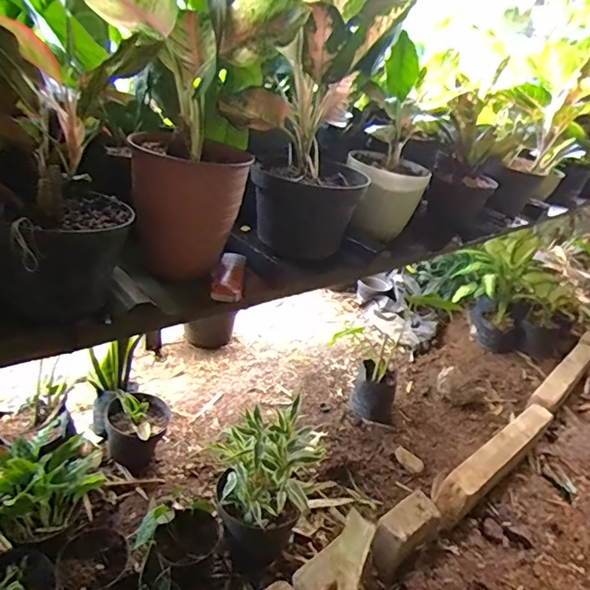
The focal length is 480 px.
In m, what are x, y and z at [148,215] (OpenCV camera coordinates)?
(-0.198, -0.107, 0.654)

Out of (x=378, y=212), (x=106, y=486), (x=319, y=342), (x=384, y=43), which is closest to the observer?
(x=384, y=43)

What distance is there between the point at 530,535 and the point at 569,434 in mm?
554

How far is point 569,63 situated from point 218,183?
111.0 cm

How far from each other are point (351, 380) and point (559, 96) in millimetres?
1124

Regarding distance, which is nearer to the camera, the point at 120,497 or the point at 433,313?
the point at 120,497

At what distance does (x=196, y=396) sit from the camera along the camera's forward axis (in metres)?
1.62

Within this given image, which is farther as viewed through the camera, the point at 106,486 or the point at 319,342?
the point at 319,342

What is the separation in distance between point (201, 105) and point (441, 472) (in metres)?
1.27

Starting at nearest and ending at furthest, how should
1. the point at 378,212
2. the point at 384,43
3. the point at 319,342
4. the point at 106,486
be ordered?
the point at 384,43
the point at 378,212
the point at 106,486
the point at 319,342

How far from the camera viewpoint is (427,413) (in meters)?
1.73

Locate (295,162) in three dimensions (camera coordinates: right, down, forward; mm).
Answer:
(1, -243, 881)

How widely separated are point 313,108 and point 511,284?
1623 millimetres

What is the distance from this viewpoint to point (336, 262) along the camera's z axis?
0.89m

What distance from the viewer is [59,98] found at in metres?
0.53

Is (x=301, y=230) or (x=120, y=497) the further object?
(x=120, y=497)

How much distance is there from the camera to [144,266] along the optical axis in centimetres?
70.5

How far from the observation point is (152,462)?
1340 millimetres

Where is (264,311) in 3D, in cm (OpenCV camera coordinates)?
(-13.2, 7.4, 211.4)

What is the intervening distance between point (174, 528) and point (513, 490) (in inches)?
38.30

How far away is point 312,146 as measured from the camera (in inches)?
34.37

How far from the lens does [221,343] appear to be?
1.91 m

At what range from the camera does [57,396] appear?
1.26 m
